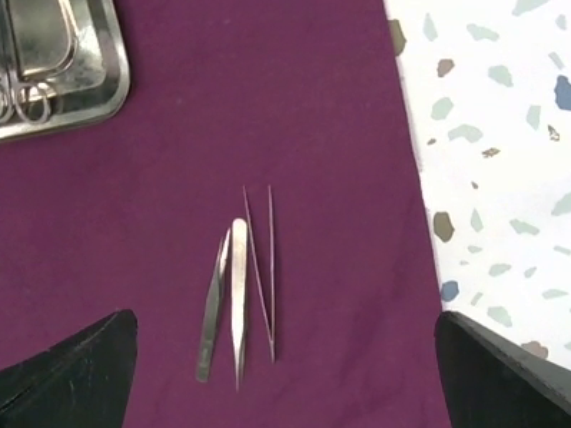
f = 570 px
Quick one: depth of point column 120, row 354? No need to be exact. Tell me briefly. 133 mm, roughly.
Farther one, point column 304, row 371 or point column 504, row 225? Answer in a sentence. Point column 304, row 371 sits farther back.
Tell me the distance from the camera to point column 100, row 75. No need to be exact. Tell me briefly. Somewhere near 371 mm.
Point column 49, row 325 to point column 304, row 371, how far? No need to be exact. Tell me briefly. Best guess: 209 mm.
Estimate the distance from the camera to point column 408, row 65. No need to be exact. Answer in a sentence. I'd say 335 mm.
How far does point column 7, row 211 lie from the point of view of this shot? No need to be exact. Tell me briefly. Looks like 421 mm.
